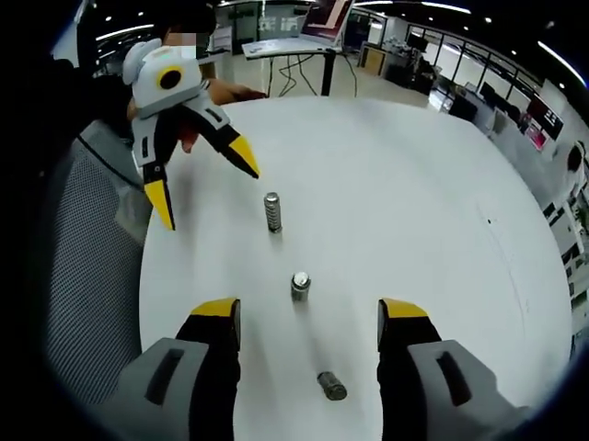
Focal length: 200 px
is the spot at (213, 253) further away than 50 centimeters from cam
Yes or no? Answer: no
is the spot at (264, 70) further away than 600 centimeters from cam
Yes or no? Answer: no
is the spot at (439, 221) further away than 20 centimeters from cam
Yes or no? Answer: yes
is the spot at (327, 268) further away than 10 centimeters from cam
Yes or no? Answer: yes
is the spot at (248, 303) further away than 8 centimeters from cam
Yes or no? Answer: yes
